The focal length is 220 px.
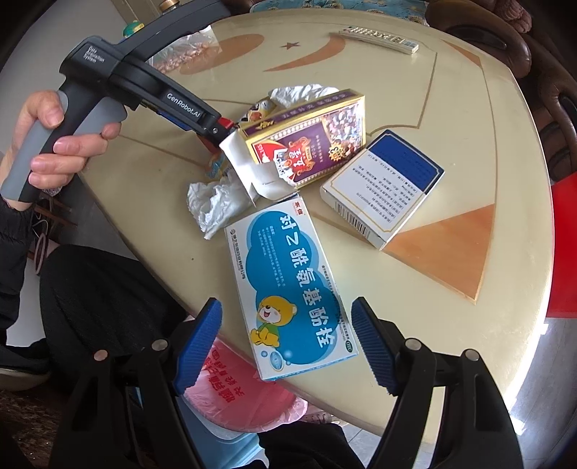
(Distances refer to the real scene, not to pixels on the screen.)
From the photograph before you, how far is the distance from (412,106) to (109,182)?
43.8 centimetres

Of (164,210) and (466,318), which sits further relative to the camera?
(164,210)

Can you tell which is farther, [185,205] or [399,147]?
[185,205]

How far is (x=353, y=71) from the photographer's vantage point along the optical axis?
0.720 feet

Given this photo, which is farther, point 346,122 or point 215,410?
point 215,410

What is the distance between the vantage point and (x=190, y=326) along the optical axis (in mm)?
86

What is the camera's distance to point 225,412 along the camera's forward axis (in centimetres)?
32.8

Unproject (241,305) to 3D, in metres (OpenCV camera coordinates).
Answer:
(-0.028, 0.039, 0.137)

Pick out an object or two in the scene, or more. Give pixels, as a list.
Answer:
- white remote control [379,38]

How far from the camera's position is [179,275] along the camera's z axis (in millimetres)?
180

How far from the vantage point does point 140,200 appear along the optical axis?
224 mm

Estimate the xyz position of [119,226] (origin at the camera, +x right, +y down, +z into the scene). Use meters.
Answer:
(-0.211, -0.022, 0.223)

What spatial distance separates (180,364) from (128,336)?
370 millimetres

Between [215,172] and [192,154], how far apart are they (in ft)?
0.274

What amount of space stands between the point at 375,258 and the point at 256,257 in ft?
0.275

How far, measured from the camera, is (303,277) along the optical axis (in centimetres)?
13.2

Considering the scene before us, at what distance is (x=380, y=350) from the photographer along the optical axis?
7.7 centimetres

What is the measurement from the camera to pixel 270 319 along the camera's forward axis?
0.129 metres
